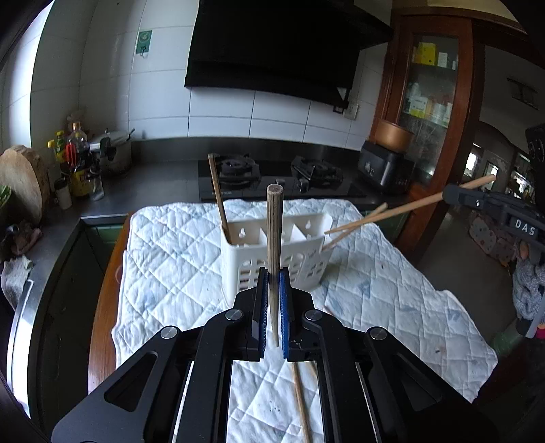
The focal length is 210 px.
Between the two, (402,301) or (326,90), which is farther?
(326,90)

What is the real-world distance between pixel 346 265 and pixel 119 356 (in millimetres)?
501

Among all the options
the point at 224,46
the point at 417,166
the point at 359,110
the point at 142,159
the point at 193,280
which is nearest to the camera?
the point at 193,280

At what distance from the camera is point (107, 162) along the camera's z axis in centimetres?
66.0

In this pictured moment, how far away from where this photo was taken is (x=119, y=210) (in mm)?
542

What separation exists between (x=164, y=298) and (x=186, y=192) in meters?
0.464

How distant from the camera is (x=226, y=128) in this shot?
100.2 centimetres

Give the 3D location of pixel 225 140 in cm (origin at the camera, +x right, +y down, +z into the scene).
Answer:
(-25.6, -41.3, 100.9)

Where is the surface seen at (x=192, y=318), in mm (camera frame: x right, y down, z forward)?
(-136, 162, 303)

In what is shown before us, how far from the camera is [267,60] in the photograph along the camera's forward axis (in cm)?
77.9

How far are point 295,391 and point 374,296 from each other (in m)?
0.269

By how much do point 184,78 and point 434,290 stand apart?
4.192ft

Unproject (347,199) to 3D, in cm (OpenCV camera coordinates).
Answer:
(31.6, -9.2, 87.6)

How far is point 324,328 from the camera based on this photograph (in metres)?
0.071

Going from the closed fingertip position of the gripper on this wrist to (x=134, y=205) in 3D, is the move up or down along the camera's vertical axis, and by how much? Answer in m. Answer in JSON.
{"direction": "up", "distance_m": 0.082}

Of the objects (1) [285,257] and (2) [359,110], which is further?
(2) [359,110]

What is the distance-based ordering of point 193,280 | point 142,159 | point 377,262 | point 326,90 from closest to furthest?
point 193,280, point 377,262, point 142,159, point 326,90

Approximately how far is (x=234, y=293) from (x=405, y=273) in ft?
1.451

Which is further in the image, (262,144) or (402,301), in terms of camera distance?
(262,144)

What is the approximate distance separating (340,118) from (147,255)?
1.257 metres

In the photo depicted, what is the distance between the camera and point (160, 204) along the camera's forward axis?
2.004ft

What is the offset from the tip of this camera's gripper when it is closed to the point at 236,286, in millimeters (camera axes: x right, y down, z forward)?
(-58, 66, 176)

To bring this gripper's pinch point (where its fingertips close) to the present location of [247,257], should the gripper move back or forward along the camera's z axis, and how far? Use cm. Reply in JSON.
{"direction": "forward", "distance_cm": 14.5}

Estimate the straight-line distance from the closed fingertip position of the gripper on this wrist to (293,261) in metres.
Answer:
0.190

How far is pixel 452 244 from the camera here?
6.453 ft

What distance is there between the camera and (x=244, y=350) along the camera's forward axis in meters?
0.064

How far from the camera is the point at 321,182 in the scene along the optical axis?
969mm
